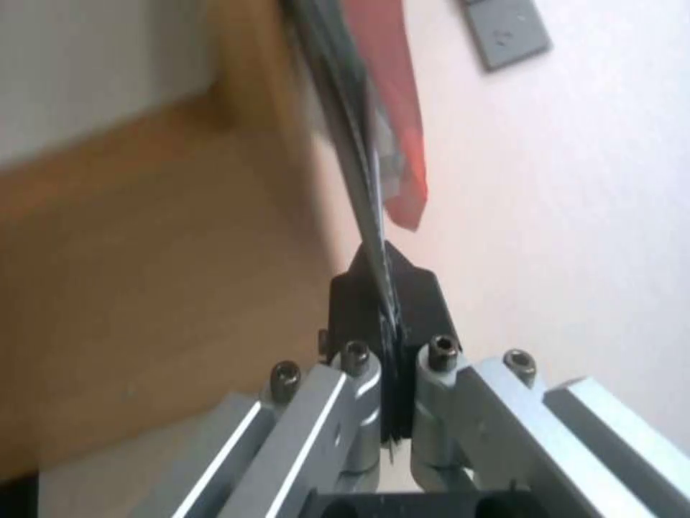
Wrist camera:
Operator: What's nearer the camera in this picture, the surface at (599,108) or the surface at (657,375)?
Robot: It's the surface at (657,375).
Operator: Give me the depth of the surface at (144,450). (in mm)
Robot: About 394mm.
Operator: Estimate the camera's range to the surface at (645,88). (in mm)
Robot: Roughly 436mm.
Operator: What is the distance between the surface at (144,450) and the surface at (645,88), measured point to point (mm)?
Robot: The distance is about 693mm.
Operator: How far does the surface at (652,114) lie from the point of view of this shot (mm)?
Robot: I'd estimate 428mm.
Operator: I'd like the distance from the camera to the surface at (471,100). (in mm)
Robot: Its depth is about 453mm.
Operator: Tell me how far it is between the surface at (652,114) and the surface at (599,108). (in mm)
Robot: approx 61mm
